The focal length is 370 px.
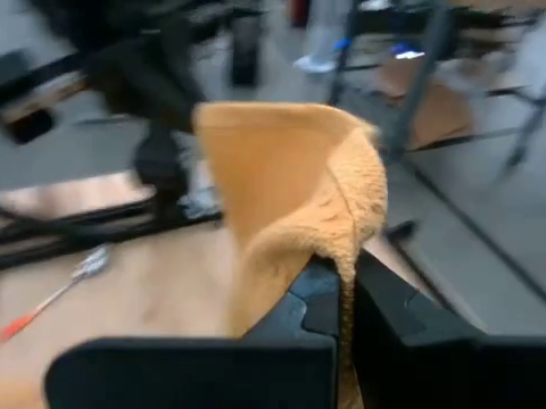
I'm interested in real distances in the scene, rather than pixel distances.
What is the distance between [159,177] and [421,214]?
1607mm

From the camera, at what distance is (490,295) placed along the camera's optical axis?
1531 mm

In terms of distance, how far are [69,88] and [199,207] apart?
0.472 m

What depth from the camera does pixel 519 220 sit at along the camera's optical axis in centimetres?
191.0

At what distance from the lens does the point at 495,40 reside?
2.161 metres

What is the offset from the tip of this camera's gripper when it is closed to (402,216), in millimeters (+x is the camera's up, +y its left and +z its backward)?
(-43, -643, -1731)

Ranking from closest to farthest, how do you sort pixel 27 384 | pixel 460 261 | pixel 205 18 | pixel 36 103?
pixel 36 103 < pixel 205 18 < pixel 27 384 < pixel 460 261

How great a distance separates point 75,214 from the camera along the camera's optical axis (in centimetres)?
66.3

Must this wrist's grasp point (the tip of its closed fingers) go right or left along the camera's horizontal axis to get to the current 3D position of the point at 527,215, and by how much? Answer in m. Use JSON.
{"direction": "right", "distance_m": 1.412}

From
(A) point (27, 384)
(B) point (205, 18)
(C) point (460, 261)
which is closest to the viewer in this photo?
(B) point (205, 18)

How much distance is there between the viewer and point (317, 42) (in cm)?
273.2

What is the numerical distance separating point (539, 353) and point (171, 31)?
0.850 feet

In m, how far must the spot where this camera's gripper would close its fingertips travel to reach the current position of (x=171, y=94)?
0.178

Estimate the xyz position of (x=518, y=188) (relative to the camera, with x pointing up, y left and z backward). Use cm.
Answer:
(10.1, -150.2, -212.5)

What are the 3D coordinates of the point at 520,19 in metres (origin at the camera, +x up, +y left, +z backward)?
(1.154, -1.543, -2.151)

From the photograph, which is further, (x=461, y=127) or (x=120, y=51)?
(x=461, y=127)

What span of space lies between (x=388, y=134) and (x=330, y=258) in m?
1.715

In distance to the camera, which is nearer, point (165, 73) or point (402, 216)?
point (165, 73)

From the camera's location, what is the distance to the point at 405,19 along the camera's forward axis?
1.936 meters

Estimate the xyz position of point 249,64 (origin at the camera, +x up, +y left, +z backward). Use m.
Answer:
(0.931, 0.149, -2.455)

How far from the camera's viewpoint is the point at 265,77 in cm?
262.1

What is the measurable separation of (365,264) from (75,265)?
61.7cm

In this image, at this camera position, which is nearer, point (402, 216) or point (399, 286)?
point (399, 286)

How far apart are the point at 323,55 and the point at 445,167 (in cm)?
127.4

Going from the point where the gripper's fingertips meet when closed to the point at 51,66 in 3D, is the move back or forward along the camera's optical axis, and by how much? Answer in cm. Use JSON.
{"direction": "forward", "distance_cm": 11.2}

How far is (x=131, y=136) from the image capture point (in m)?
2.226

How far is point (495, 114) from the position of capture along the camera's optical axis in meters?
2.692
